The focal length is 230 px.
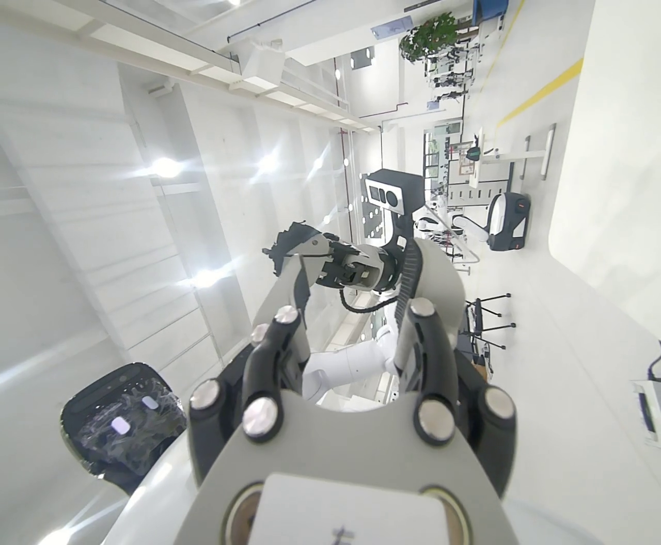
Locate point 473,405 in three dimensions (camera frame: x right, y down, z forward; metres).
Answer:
(0.041, 0.050, 0.077)

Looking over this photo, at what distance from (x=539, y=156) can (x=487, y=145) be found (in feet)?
9.100

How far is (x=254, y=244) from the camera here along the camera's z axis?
482.1 cm

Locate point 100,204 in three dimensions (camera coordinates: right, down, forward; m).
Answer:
(-2.771, -0.565, 2.550)

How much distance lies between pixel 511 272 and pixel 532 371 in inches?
47.28

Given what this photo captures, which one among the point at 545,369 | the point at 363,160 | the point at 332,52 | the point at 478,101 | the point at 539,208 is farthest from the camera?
the point at 363,160

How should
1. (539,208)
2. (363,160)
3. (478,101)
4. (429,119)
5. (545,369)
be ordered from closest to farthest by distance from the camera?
(545,369)
(539,208)
(478,101)
(429,119)
(363,160)

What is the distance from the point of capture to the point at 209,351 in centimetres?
408.5

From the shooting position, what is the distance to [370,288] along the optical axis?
32.6cm

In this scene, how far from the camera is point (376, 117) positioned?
7.263 meters

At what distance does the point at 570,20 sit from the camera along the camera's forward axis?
1.780m

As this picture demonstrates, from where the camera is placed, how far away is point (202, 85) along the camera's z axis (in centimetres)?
329.5

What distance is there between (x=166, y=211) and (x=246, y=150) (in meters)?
2.002

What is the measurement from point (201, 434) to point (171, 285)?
4.209 metres

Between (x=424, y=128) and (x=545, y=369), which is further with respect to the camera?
(x=424, y=128)

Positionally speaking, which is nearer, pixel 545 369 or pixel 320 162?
pixel 545 369

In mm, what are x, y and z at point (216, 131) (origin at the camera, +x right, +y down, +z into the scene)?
(-2317, -2127, 3959)

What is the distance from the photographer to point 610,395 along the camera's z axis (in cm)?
122.3

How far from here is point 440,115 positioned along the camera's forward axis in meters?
6.783

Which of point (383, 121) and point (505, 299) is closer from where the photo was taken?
point (505, 299)

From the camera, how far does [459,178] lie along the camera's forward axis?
4.954 m

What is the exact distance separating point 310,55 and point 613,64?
4.593 m

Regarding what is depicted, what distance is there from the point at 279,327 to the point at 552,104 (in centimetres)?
307.2
